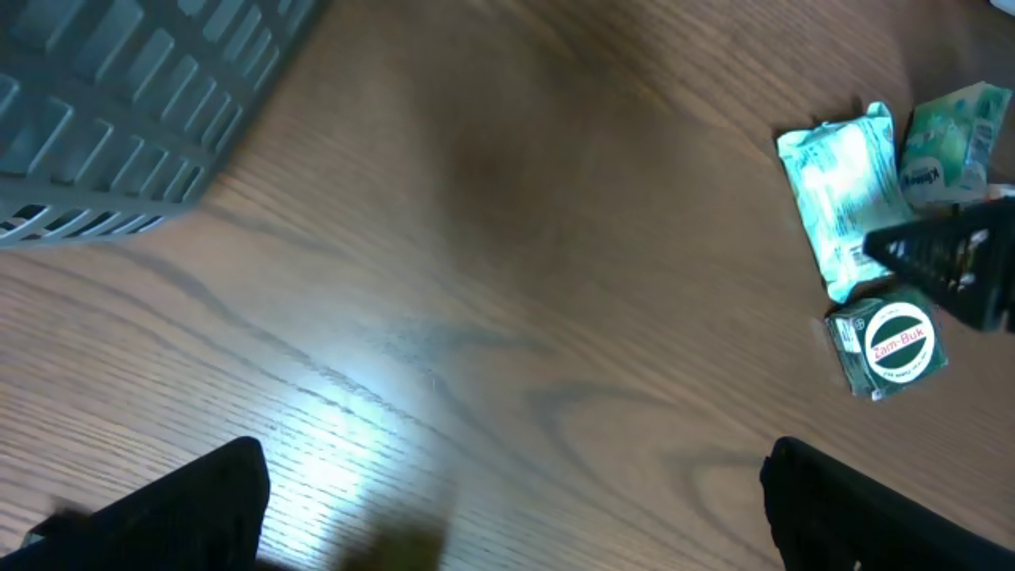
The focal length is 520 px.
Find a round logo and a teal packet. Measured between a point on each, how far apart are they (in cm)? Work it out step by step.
Round logo: pixel (900, 327), depth ≈ 35.5 cm
Teal packet: pixel (957, 121), depth ≈ 33.7 cm
Gap across the image ≈ 14.0 cm
Depth gap = 35.5 - 33.7 = 1.8 cm
Distance = √(gap across the image² + depth gap²) = √(14.0² + 1.8²) = 14.1 cm
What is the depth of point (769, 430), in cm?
36.8
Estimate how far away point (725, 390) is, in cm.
36.2
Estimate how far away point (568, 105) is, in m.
0.342
